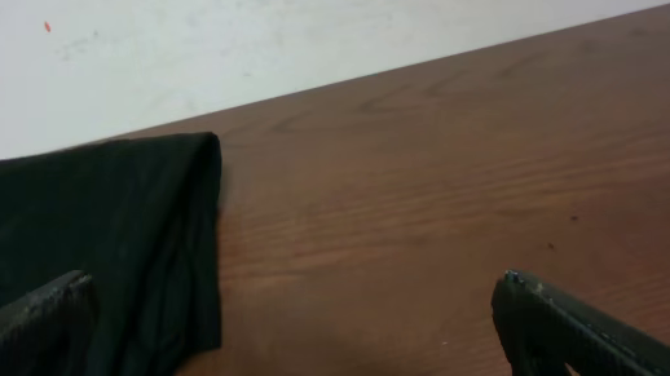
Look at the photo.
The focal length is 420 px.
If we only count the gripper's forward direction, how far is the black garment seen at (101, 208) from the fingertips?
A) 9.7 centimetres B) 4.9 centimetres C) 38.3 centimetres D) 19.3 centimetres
D)
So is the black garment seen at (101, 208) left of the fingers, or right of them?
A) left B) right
A)
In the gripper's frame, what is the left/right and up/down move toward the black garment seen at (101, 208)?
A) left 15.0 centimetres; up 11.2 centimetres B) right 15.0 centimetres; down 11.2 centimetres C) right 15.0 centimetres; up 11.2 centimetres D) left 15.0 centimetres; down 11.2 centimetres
D)
